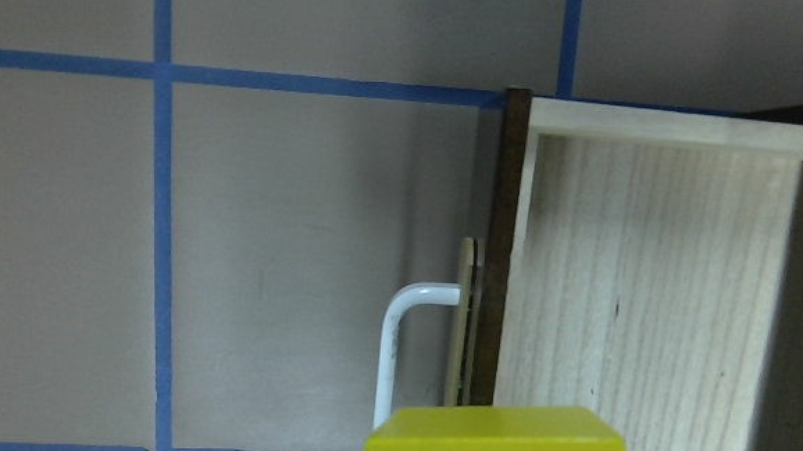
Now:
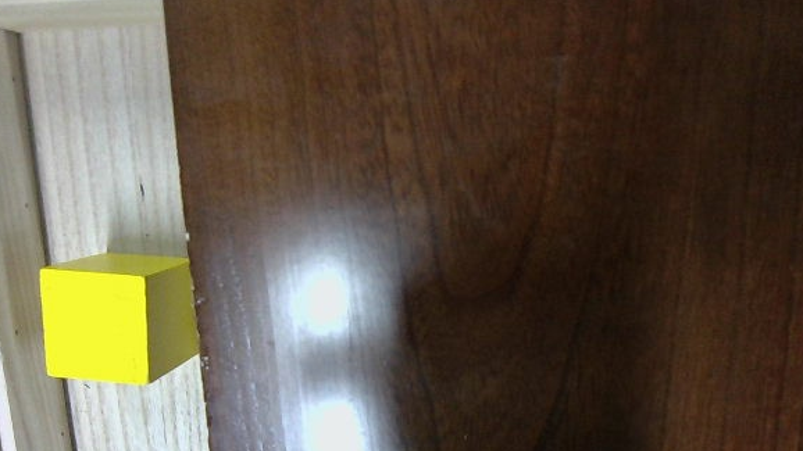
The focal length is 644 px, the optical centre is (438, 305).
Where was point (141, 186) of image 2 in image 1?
[616, 307]
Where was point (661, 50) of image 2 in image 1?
out of view
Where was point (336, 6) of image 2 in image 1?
out of view
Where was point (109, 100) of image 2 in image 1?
[605, 216]
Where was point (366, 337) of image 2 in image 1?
out of view
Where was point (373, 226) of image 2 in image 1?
out of view
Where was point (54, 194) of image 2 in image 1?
[519, 306]
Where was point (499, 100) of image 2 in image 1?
out of view
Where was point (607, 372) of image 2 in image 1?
out of view
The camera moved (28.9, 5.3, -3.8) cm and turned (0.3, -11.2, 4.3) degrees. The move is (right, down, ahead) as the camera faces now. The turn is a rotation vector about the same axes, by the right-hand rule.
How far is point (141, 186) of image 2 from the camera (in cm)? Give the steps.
Match in image 1: (616, 307)
Lens distortion: small
With the camera's turn undone = (616, 307) rotated by (-0.3, 11.2, -4.3) degrees = (761, 291)
Shift in x = 761 - 141 = 620 px
Pixels from centre = 761 - 438 = 323 px
Depth = (focal length × move right - pixels from centre × move ahead) / shift = (644 × 28.9 - 323 × (-3.8)) / 620 = (18611.6 - (-1227.4)) / 620 = 19839 / 620 = 32.0 cm
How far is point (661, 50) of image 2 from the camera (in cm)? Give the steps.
Match in image 1: out of view, so can't triangulate
Estimated depth ≈ 20.9 cm
